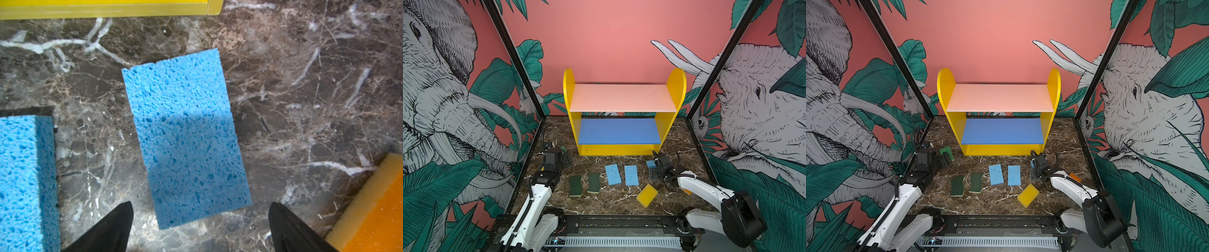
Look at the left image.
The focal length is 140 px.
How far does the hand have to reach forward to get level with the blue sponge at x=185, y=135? 3.3 cm.
